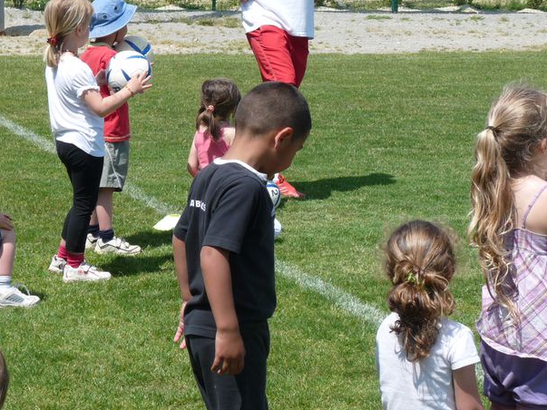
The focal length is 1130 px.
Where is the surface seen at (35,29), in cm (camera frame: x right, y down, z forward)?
(-362, -267, 1690)

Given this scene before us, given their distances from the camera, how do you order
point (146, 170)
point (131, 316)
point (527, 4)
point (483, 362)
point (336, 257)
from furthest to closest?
1. point (527, 4)
2. point (146, 170)
3. point (336, 257)
4. point (131, 316)
5. point (483, 362)

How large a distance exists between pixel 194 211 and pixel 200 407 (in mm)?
1413

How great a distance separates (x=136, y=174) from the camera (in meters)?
8.67

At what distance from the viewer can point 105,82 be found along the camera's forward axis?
636cm

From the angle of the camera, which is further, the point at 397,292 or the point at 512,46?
the point at 512,46

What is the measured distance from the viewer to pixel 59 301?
18.9 feet

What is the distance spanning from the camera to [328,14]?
766 inches

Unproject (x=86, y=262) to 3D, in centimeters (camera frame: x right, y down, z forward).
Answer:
(-107, 33, 643)

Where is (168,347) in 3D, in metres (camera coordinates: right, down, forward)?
(-0.48, 0.65, 5.14)

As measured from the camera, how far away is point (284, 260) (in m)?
6.52

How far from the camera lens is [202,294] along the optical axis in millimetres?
3412

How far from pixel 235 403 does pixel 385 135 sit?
279 inches

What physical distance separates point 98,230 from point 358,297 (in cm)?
175

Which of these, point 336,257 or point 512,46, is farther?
point 512,46

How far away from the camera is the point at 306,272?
6.27m

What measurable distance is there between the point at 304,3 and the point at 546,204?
4.84 meters

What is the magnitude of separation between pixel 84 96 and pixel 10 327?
126 centimetres

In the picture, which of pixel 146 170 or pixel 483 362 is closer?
pixel 483 362

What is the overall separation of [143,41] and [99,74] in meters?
0.38

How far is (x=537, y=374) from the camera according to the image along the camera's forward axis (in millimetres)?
3724

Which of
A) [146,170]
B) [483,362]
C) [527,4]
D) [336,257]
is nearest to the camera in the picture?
[483,362]

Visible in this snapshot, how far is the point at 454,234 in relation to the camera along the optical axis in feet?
11.7
